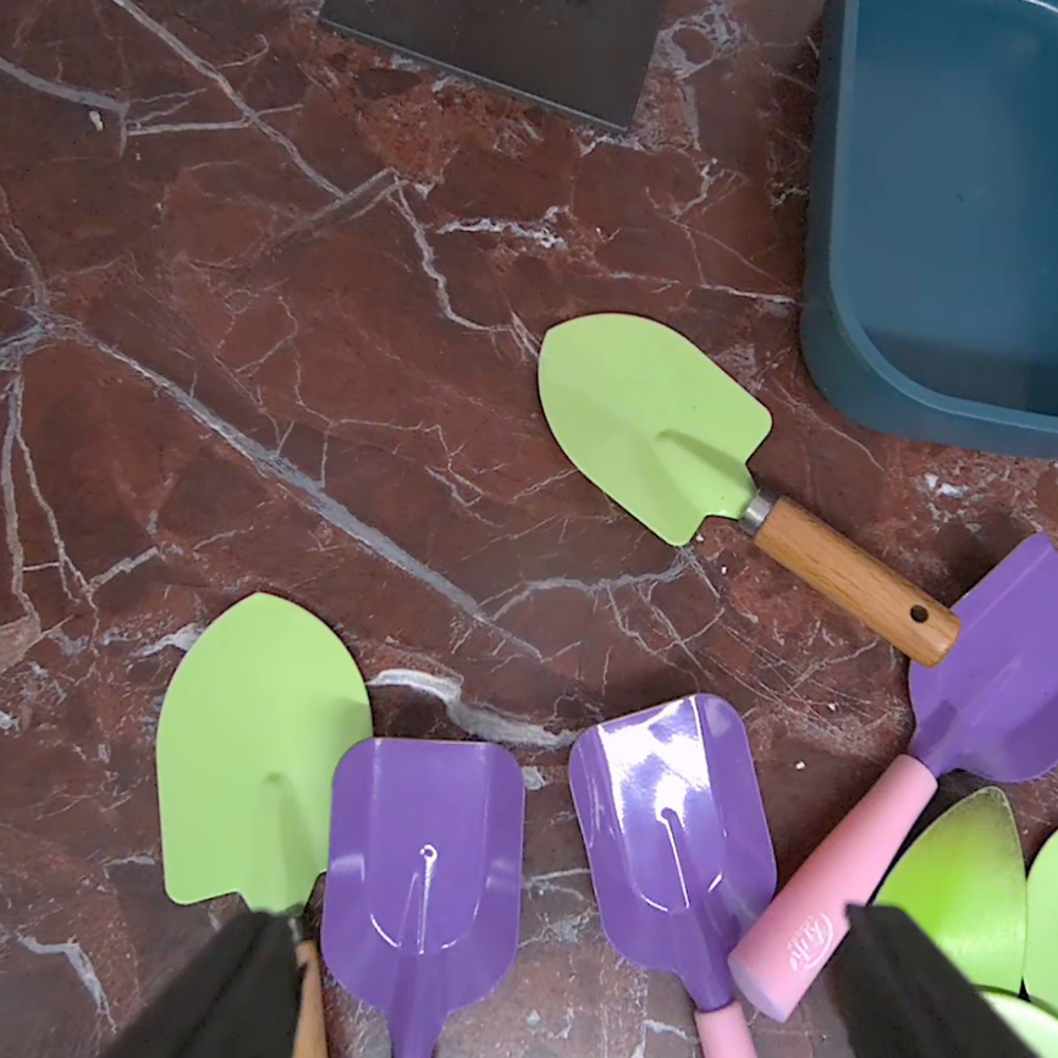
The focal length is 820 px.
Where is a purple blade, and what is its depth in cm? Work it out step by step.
Position in the image: (426, 799)
Edge pixels: (325, 903), (518, 911)
Apparent size = √((518 − 325)² + (911 − 903)²) = 193 px
Real size ≈ 6.7 cm
Distance from the camera = focal length × real size ÷ apparent size = 820 × 6.7 ÷ 193 = 28.5 cm
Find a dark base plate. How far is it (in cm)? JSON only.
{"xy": [557, 45], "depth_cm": 37.3}
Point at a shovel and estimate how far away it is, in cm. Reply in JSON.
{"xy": [1046, 661], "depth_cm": 33.3}
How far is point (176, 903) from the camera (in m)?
0.28
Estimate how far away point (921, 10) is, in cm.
40.0
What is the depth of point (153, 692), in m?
0.30
